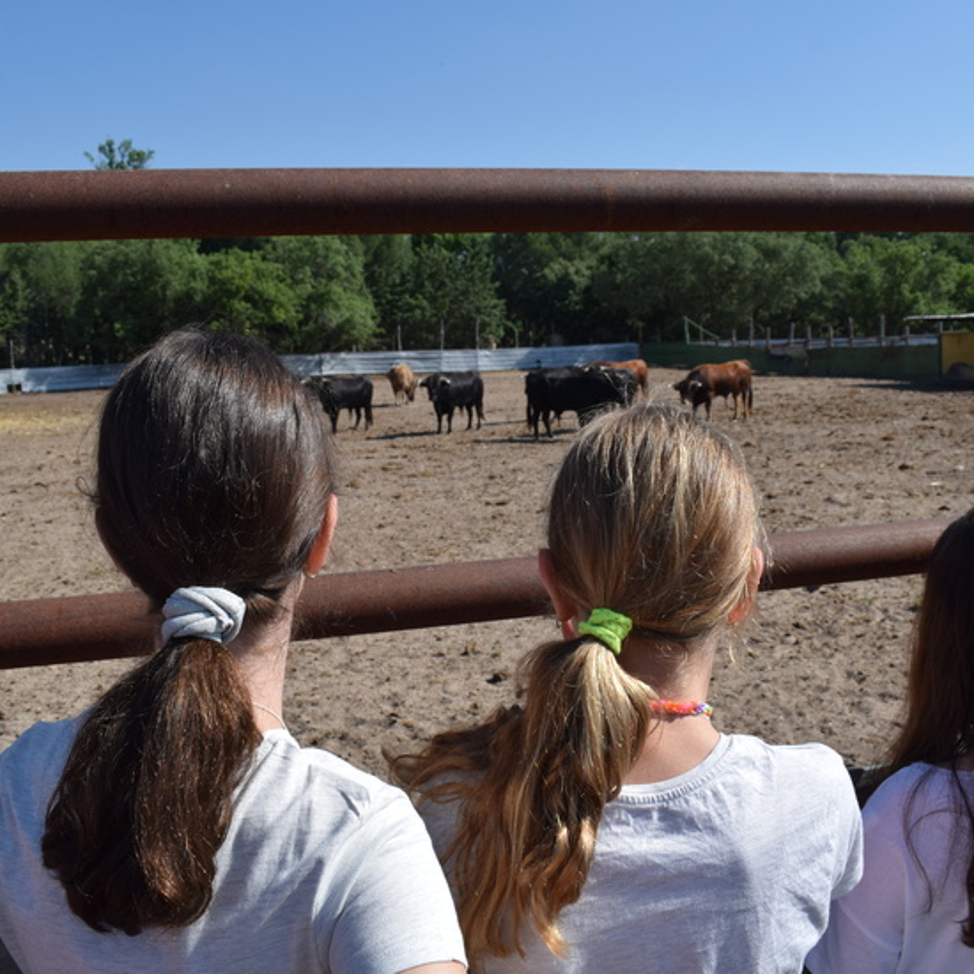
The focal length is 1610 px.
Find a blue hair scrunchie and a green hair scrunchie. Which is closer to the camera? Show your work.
Blue hair scrunchie: pixel (202, 615), depth ≈ 116.7 cm
Green hair scrunchie: pixel (608, 627), depth ≈ 131.2 cm
Depths: 116.7 < 131.2
Answer: blue hair scrunchie
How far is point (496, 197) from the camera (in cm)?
141.7
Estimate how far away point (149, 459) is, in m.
1.209
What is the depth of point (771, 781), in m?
1.343
